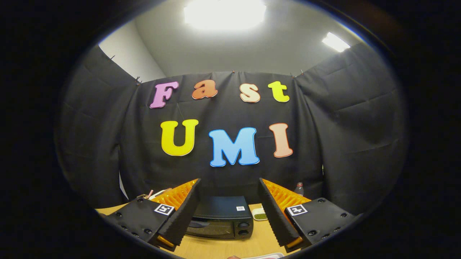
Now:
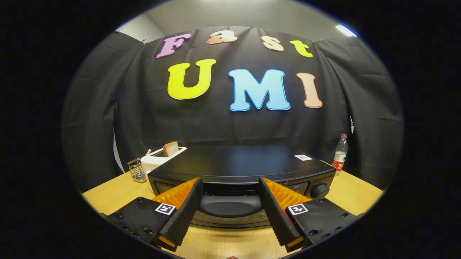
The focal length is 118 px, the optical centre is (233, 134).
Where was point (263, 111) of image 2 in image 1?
[236, 166]
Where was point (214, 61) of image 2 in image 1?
[196, 122]
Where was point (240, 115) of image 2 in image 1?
[219, 169]
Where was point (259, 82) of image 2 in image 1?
[233, 141]
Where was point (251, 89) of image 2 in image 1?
[226, 148]
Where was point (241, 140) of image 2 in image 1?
[220, 187]
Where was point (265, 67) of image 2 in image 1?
[240, 125]
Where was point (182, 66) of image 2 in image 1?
[171, 123]
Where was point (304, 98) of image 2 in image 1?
[274, 149]
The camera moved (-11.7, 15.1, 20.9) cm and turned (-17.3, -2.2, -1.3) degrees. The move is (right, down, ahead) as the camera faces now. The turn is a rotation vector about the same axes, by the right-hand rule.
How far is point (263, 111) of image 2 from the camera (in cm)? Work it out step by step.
In image 1: (236, 166)
Lens distortion: too large to triangulate
Depth by eye ≈ 64.5 cm
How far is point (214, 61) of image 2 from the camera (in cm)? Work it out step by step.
In image 1: (196, 122)
Lens distortion: too large to triangulate
Depth by eye ≈ 61.3 cm
